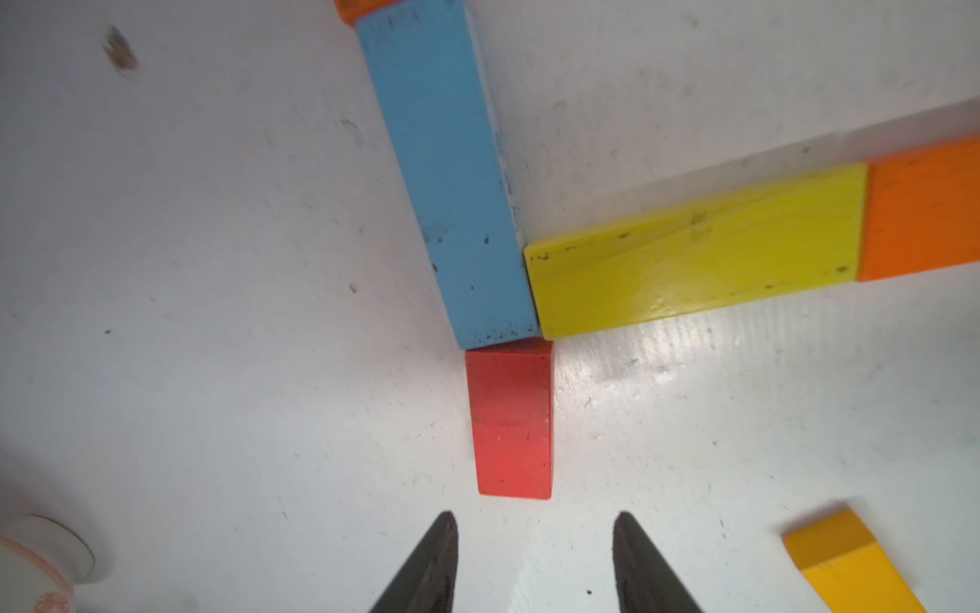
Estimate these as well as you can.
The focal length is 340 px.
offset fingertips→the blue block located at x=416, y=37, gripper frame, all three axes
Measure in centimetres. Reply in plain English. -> The fingertips will meet the blue block located at x=416, y=37 after a gripper-frame move of 2.4 centimetres to the left, 10.9 centimetres up and 4.1 centimetres forward.
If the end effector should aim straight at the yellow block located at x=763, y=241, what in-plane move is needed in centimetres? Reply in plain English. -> Aiming the tool tip at the yellow block located at x=763, y=241 without moving forward requires 6.5 centimetres to the right and 6.6 centimetres up.
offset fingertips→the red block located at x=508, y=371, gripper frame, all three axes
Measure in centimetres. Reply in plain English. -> The arm brings its fingertips to the red block located at x=508, y=371 by translating the gripper 0.2 centimetres to the left, 2.4 centimetres up and 3.3 centimetres forward.
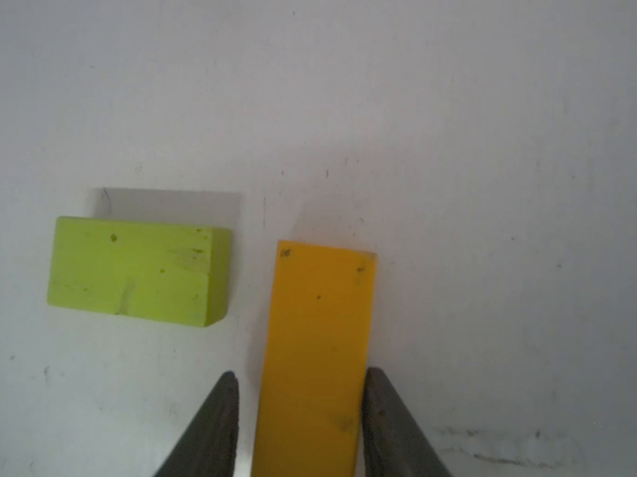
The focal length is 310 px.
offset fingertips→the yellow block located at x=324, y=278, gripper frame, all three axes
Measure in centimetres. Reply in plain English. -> The fingertips will meet the yellow block located at x=324, y=278 after a gripper-frame move of 0.8 centimetres to the right, 3.4 centimetres up and 0.7 centimetres forward.
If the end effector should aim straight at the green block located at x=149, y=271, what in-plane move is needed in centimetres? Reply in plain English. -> Aiming the tool tip at the green block located at x=149, y=271 without moving forward requires 4.5 centimetres to the left and 2.9 centimetres up.
